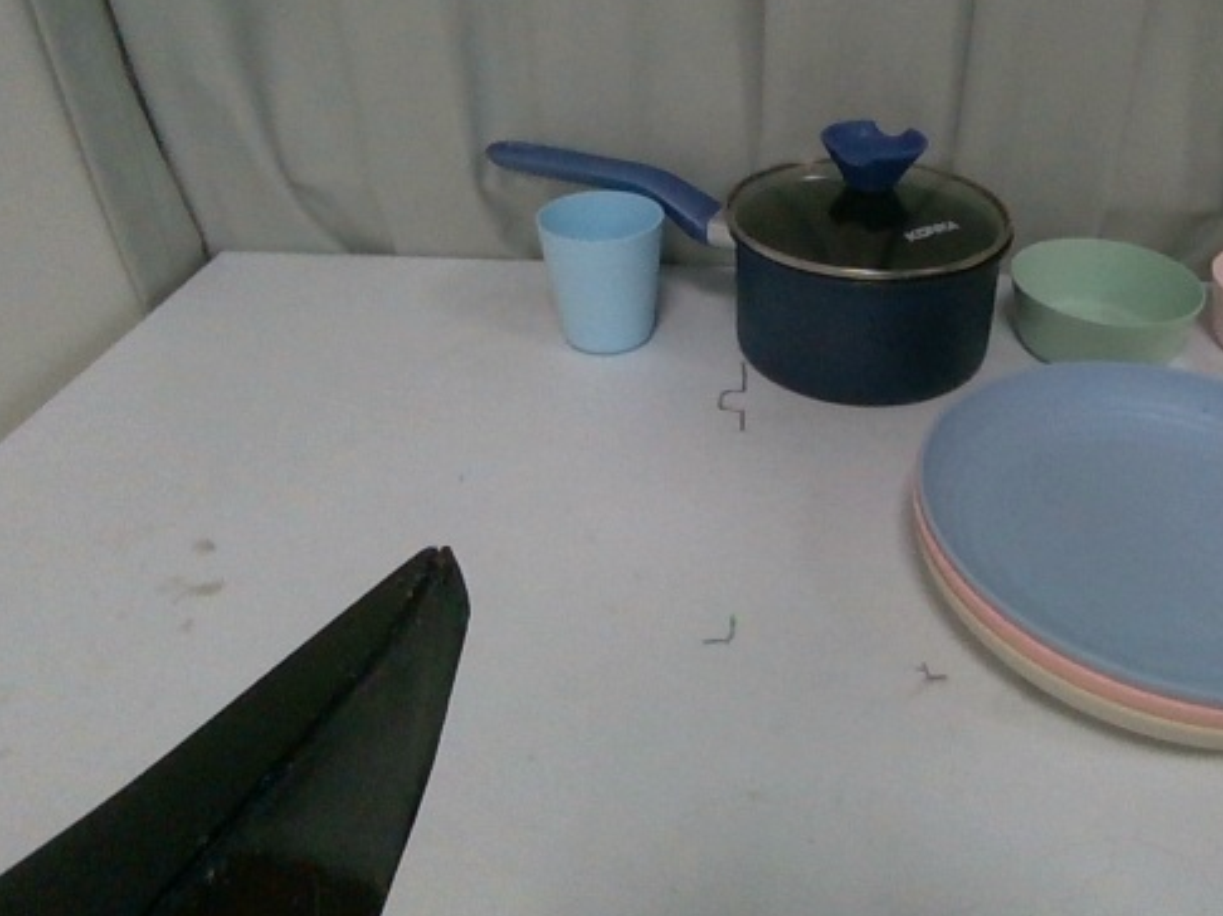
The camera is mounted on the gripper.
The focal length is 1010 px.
Prompt: From this vantage point, how far off is the blue plate @ (x=1126, y=507)? I need it in cm.
Response: 49.0 cm

Prompt: Looking at the picture, what's the actual width of the pale blue cup @ (x=600, y=232)? I need it in cm.
Response: 6.4 cm

Prompt: So how long's the pale blue cup @ (x=600, y=232)? I need it in cm.
Response: 10.1 cm

